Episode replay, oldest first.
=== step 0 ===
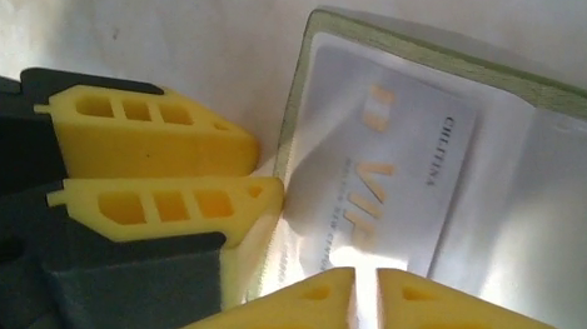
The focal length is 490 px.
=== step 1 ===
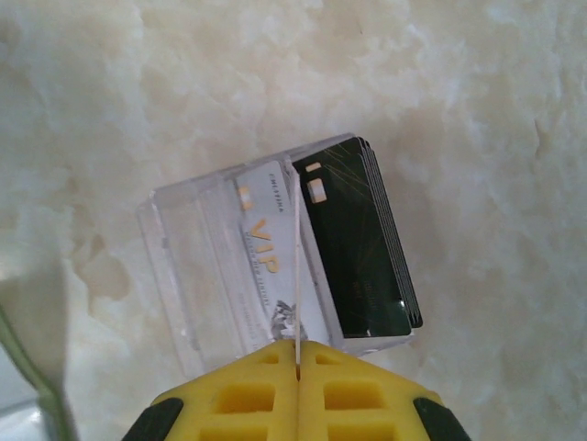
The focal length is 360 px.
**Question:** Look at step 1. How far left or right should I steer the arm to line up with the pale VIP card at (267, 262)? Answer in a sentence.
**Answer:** It comes to 1.3 centimetres to the left.

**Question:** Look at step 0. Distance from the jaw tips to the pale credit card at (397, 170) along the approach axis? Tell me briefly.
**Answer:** Approximately 4.3 centimetres.

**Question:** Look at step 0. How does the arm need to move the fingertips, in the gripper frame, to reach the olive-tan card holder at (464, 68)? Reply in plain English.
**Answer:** 2.5 centimetres to the right, 2.7 centimetres up and 4.7 centimetres forward to reach the olive-tan card holder at (464, 68).

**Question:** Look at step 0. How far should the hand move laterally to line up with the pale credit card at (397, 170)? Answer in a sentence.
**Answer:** My estimate is 0.8 centimetres to the right.

